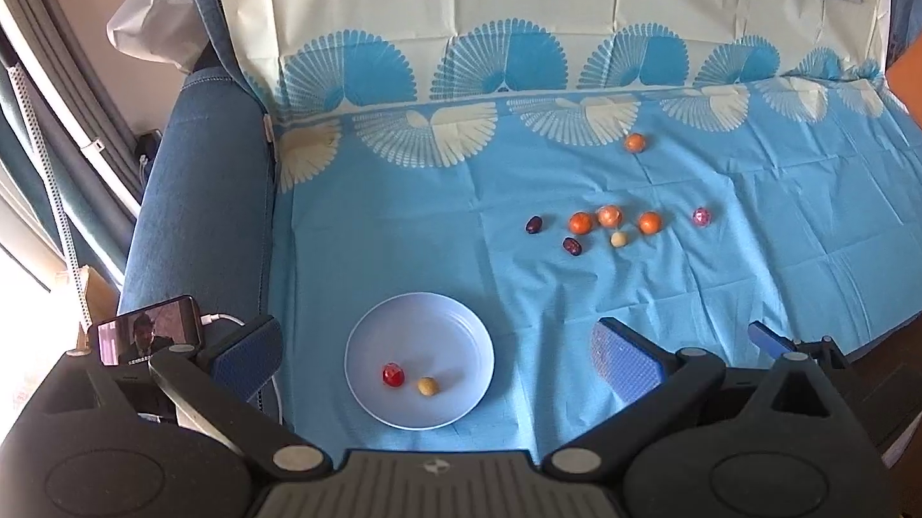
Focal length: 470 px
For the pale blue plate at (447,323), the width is 20.1 centimetres.
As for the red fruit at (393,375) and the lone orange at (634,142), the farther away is the lone orange.
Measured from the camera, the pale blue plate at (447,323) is 65.1 centimetres away.
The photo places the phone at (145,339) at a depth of 46.6 centimetres.
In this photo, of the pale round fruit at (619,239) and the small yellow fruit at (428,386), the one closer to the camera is the small yellow fruit.
